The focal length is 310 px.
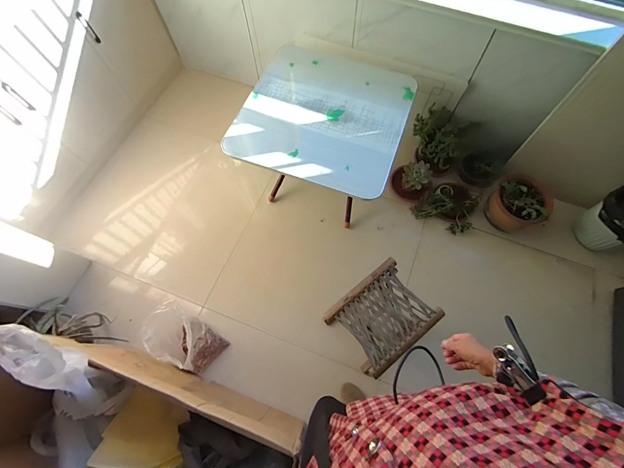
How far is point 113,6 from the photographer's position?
1.44 meters

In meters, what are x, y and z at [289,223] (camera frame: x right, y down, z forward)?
(-0.110, -0.058, 1.589)

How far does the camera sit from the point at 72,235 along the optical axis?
1.63 m

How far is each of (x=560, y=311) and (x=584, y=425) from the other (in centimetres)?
156.8

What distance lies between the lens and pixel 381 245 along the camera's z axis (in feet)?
5.04

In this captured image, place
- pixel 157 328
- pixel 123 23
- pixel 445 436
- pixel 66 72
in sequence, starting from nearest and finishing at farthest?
pixel 445 436 < pixel 157 328 < pixel 66 72 < pixel 123 23

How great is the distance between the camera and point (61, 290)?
137.8 cm

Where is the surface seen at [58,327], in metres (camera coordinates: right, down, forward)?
(-0.960, 0.353, 1.242)

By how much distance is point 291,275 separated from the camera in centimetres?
150.6

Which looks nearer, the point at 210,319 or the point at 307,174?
the point at 307,174

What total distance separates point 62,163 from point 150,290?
0.75 m

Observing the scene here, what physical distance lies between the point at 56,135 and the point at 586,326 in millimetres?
2578

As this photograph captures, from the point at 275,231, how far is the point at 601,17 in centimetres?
162.4

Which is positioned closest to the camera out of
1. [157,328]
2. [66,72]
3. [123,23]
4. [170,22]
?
[157,328]

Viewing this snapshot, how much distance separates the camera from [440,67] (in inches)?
51.82

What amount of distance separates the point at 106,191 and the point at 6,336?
3.736 ft

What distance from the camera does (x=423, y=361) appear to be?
1.31 metres

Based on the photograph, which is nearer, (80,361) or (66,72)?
(80,361)

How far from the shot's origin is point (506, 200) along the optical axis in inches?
55.61

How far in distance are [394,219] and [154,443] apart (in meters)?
1.28

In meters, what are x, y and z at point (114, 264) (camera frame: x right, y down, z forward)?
(-1.190, 0.178, 1.954)

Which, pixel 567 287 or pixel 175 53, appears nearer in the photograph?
pixel 567 287

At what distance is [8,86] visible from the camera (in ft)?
3.95
